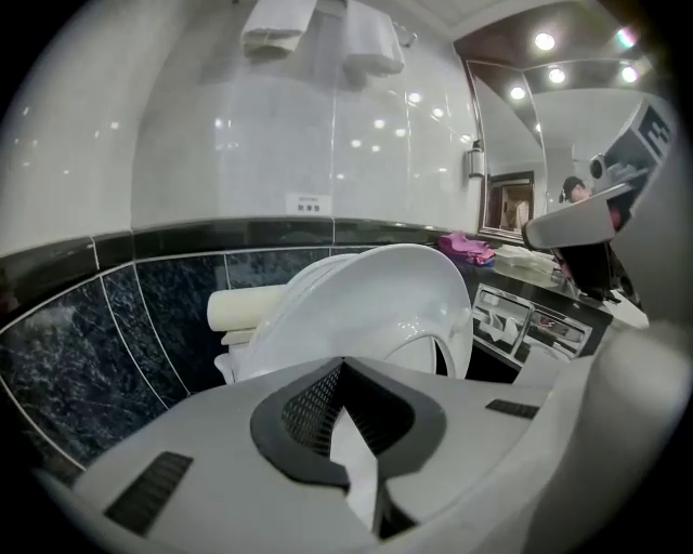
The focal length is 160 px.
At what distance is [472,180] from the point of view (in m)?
0.525

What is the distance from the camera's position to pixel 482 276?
367mm

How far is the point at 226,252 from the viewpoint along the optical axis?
0.292 meters

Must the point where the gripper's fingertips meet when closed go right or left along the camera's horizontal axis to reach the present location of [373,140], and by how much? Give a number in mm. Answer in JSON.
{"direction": "right", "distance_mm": 66}

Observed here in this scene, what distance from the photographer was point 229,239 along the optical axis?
0.287 metres

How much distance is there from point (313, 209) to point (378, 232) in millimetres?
179

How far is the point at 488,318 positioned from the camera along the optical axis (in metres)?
0.348

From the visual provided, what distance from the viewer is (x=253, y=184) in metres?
0.279

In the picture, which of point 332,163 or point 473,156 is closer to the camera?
point 332,163

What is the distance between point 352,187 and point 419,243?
282 mm

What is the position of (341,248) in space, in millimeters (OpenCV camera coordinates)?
(-5, -63, 391)

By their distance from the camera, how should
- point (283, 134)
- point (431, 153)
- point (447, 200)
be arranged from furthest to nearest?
point (447, 200) > point (431, 153) > point (283, 134)

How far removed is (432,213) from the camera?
1.592ft

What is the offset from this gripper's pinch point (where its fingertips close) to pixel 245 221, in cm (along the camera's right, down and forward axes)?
(-20.6, -16.0, 18.2)

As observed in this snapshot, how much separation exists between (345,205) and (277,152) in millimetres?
189

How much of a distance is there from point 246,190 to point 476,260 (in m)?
0.602

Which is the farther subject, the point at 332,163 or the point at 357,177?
the point at 357,177

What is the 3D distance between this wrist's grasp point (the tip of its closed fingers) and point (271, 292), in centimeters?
23.4

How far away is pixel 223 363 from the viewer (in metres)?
0.236

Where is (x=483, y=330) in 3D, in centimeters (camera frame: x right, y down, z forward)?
(39.0, 15.8, 36.2)

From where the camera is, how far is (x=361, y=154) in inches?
13.52

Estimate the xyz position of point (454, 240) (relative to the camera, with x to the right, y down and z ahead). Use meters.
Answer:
(0.374, -0.114, 0.487)

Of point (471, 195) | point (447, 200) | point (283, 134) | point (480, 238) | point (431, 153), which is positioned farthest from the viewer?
point (480, 238)

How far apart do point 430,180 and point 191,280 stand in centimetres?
70.2

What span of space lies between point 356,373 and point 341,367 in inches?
0.53

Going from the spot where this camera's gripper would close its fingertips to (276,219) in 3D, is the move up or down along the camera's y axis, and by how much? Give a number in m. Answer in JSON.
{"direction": "up", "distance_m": 0.168}

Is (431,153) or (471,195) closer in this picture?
(431,153)
